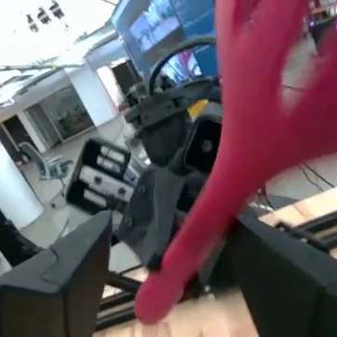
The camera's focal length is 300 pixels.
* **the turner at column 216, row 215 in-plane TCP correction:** Right 1.6 cm, up 0.2 cm.
